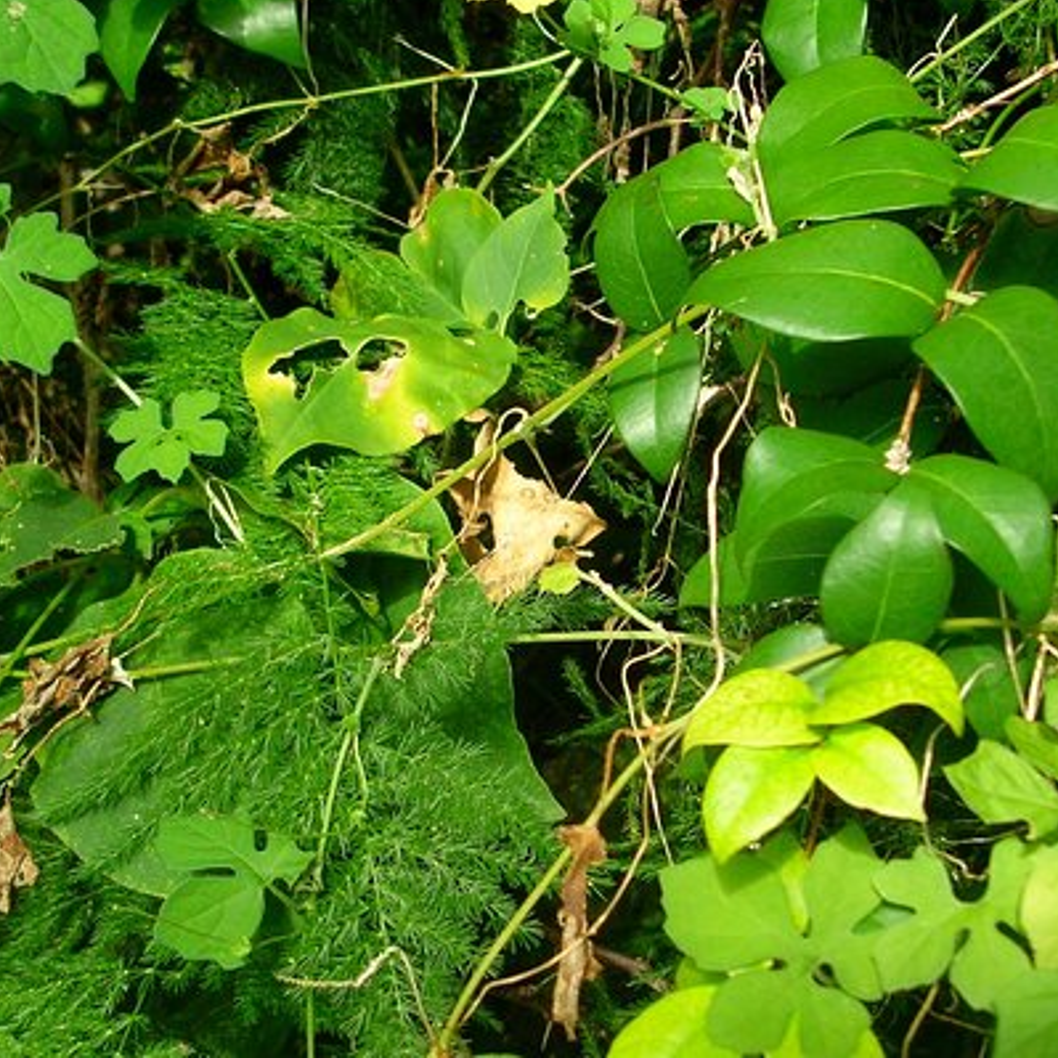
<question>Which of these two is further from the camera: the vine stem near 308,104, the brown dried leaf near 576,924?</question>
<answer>the vine stem</answer>
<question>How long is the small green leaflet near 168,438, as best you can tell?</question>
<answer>about 2.6 centimetres</answer>
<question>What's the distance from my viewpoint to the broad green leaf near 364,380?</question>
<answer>about 56.7 centimetres</answer>
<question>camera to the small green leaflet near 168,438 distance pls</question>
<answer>about 57.2 centimetres</answer>
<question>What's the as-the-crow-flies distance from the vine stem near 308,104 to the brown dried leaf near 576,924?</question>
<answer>about 21.6 centimetres</answer>
